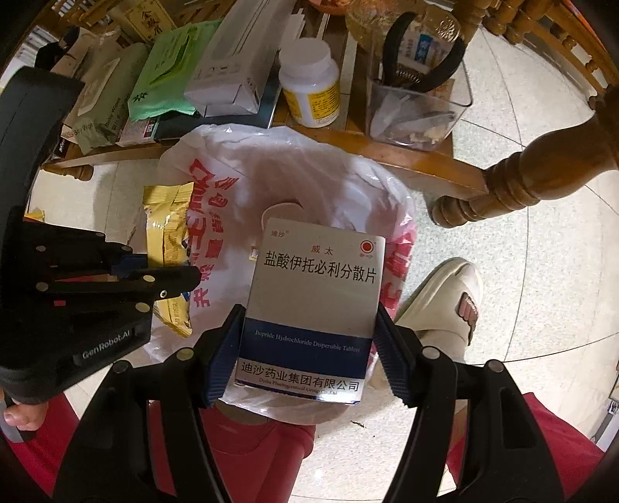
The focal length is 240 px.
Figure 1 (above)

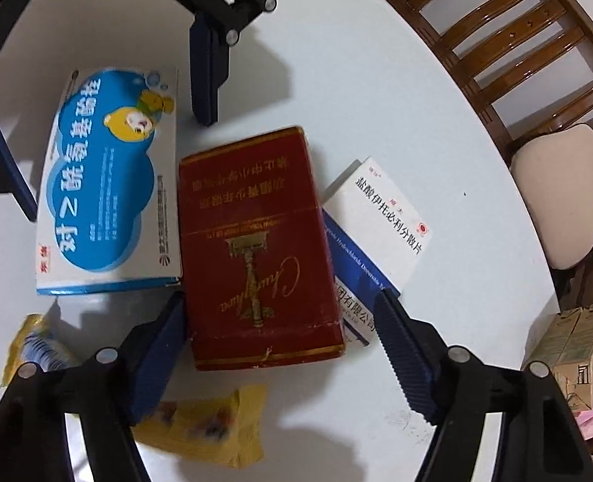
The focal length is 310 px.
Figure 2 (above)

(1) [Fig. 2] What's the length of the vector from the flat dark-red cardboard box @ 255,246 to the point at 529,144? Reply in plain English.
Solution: I'd say 0.922m.
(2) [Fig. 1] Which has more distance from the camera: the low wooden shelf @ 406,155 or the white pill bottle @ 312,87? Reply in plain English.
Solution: I'd go with the low wooden shelf.
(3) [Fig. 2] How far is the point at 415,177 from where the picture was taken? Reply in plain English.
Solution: Close to 0.201m.
